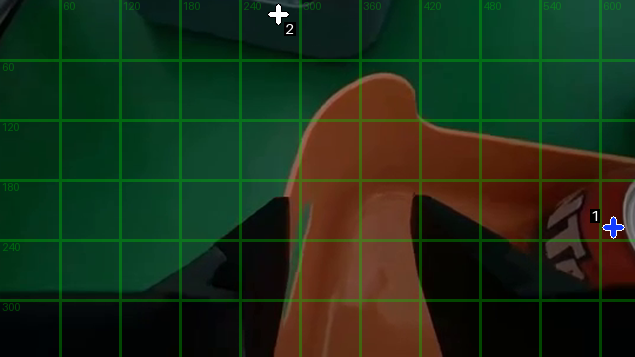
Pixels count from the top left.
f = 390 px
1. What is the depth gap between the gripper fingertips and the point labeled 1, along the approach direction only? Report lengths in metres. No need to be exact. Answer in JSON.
{"value_m": 0.03}
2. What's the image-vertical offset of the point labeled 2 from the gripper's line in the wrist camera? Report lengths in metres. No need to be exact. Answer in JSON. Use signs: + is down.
{"down_m": -0.05}
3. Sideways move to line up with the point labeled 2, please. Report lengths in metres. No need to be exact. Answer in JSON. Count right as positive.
{"right_m": -0.03}
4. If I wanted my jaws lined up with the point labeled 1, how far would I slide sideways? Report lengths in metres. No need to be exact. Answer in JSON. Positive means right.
{"right_m": 0.10}
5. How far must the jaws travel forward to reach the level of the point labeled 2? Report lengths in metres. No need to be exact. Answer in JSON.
{"value_m": 0.20}
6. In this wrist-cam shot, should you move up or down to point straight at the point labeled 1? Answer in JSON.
{"value": "down"}
